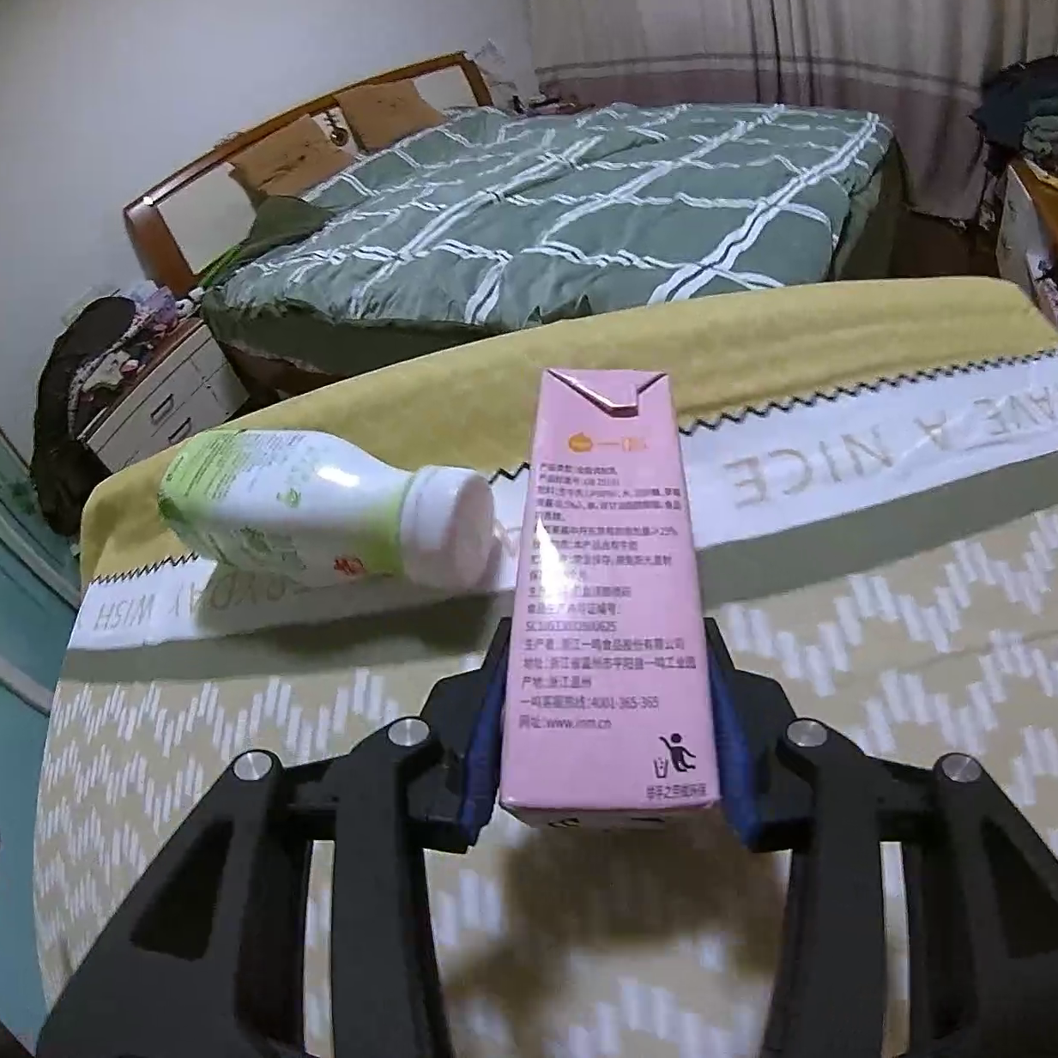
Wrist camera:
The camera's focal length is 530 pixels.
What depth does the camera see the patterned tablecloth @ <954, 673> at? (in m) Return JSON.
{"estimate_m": 0.130}
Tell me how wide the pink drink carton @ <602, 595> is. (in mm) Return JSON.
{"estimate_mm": 39}
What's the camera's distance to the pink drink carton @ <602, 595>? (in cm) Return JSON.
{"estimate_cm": 10.9}
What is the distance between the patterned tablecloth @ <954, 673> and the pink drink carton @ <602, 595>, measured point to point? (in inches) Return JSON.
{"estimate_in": 4.5}
